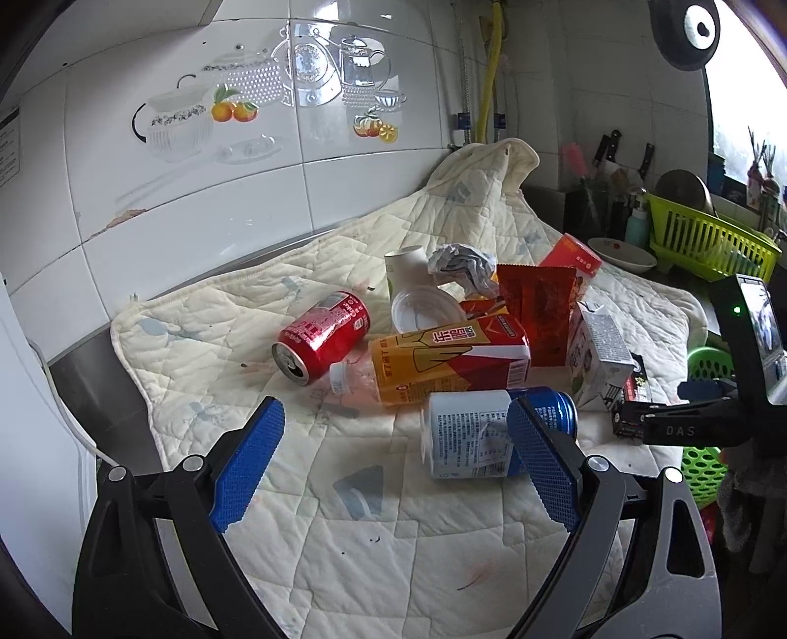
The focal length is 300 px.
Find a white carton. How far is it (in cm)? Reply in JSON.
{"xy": [600, 354], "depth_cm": 21.7}
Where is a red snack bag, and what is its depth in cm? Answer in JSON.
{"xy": [536, 305], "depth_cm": 29.1}
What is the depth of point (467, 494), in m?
0.196
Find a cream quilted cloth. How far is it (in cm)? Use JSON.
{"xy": [345, 531], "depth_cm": 17.5}
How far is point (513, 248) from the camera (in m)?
0.561
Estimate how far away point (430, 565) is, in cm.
15.1
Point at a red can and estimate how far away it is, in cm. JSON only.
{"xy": [322, 334], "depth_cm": 30.1}
